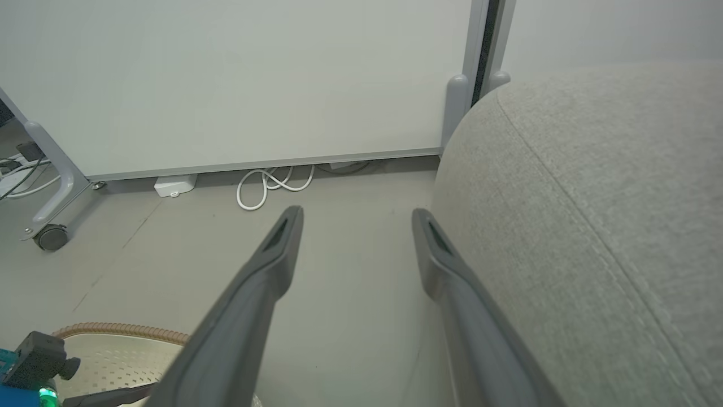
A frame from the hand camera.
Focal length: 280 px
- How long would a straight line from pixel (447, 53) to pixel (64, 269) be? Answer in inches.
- 36.2 in
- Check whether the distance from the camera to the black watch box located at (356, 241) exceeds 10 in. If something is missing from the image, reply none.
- none
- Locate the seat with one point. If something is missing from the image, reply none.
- (593, 198)
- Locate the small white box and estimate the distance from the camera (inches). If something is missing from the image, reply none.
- (174, 186), 28.5 in
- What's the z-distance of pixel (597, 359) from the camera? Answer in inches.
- 4.1 in
